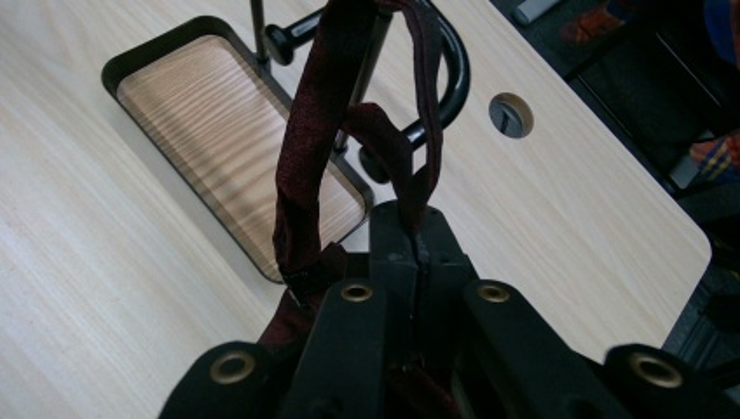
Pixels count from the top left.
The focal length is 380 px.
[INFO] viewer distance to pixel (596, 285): 348 mm
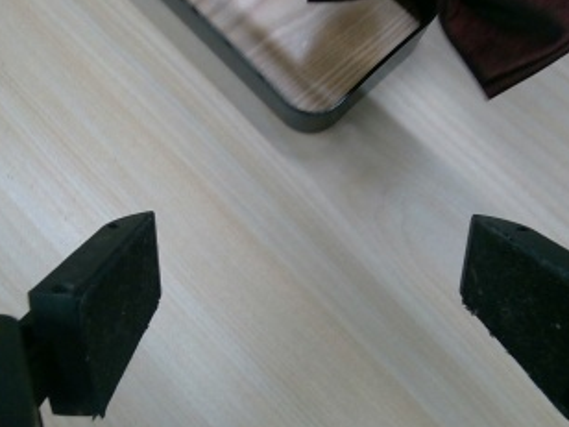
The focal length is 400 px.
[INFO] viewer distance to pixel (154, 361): 202 mm
